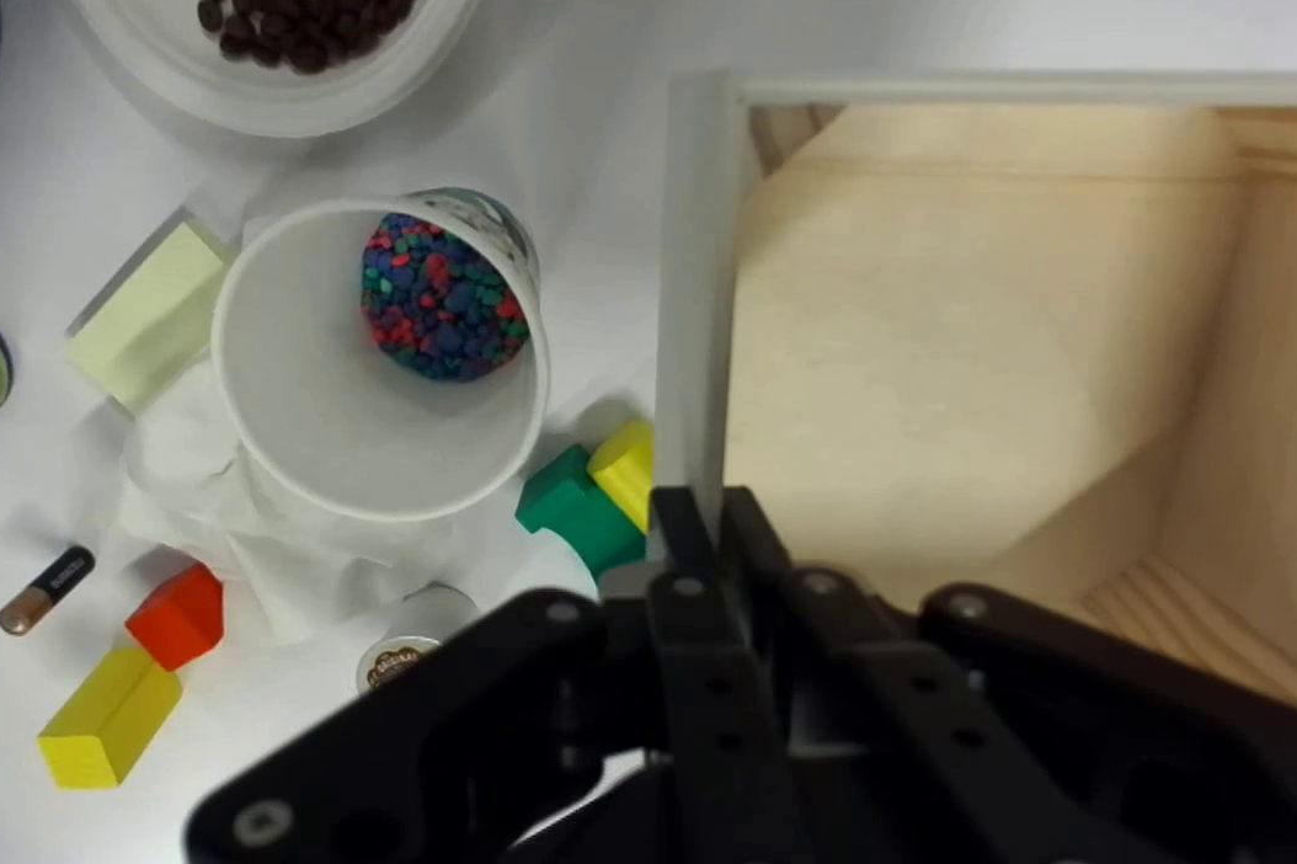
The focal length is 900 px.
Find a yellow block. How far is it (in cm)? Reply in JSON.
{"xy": [96, 736], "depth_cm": 36.1}
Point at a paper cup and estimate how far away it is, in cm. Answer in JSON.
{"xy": [391, 443], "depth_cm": 27.9}
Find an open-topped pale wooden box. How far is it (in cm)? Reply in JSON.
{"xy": [993, 357], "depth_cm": 20.8}
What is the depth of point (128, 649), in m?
0.41
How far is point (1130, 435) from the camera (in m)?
0.22
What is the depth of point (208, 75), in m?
0.31
